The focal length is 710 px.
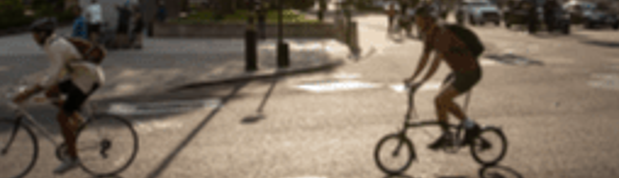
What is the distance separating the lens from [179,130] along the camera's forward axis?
9.11 m

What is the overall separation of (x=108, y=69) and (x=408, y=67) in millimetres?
6976

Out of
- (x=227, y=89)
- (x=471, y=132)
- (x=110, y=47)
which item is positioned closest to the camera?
(x=471, y=132)

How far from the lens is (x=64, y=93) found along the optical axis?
683cm

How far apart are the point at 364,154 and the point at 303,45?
18022 millimetres

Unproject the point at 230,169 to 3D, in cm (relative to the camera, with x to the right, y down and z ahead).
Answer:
(-73, 75, 685)

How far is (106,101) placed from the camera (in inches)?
469

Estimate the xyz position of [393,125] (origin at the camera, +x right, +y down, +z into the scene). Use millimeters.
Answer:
(1061, 453, 8890)

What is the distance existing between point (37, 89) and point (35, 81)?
0.50m

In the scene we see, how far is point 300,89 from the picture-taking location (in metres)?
13.3

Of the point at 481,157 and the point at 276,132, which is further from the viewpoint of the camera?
the point at 276,132

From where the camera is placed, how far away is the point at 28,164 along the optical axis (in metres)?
6.95

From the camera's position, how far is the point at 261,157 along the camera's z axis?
7.35m

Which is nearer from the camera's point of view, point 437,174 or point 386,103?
point 437,174

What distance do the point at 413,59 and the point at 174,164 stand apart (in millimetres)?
12984

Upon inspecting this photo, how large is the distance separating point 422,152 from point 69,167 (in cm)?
346

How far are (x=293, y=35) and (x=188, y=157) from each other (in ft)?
72.7

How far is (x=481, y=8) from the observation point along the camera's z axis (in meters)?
44.5

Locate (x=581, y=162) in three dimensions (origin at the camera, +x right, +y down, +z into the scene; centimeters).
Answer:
(259, 70, 666)

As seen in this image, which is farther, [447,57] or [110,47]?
[110,47]

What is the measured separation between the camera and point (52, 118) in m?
10.1

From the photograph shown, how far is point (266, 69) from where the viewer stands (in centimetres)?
1664

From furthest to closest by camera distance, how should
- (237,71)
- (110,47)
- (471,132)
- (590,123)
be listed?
(110,47), (237,71), (590,123), (471,132)
